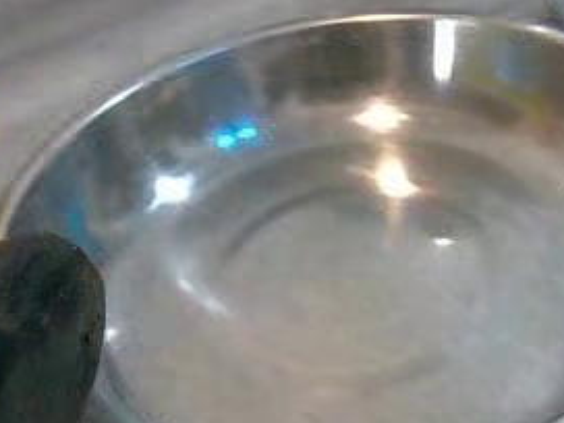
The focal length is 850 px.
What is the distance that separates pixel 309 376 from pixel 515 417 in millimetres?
44

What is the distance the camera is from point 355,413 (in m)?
0.17

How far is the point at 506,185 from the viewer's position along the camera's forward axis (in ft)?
0.68

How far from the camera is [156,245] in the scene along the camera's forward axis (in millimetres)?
202

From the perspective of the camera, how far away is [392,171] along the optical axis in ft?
0.72

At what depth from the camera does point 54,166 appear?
0.20m

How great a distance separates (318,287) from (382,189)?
34 mm

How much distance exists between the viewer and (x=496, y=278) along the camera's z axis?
7.43 inches

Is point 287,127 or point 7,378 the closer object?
point 7,378

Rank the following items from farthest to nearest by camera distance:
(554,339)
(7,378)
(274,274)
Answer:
(274,274) → (554,339) → (7,378)

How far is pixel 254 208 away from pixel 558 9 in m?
0.13

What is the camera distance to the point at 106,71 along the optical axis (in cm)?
30.7

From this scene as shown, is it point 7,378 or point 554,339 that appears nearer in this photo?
point 7,378

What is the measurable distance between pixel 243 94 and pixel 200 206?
36 mm

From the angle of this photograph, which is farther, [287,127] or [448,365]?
[287,127]

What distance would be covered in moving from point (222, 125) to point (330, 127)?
0.094 ft

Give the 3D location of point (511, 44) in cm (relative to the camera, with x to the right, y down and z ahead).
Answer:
(5.9, -4.3, 21.6)

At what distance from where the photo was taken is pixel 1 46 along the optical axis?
13.37 inches

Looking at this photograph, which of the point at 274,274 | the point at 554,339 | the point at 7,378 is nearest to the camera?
the point at 7,378

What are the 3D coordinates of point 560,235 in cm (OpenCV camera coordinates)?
(6.4, 0.5, 19.2)

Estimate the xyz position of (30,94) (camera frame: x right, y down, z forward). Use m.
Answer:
(-0.089, -0.041, 0.304)

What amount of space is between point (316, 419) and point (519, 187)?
0.08 meters

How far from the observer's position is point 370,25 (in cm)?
22.9
